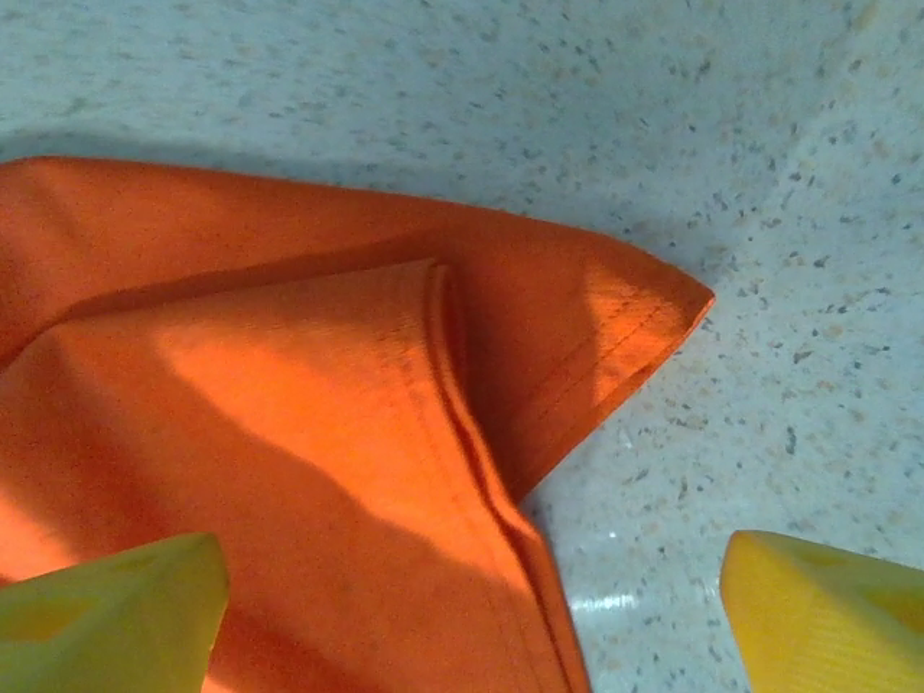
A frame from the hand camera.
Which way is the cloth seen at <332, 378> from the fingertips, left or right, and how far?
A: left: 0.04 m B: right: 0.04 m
A
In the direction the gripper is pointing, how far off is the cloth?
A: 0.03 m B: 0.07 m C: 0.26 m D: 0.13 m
B
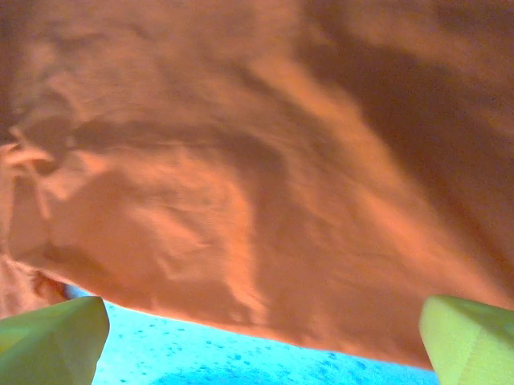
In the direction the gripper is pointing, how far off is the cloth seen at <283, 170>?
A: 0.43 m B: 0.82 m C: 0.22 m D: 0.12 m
D
